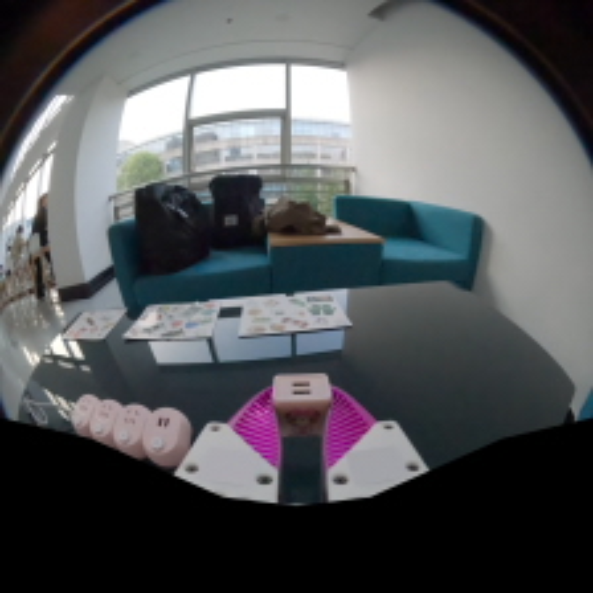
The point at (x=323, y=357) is 0.0 cm above the tabletop.
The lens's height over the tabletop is 23.7 cm.
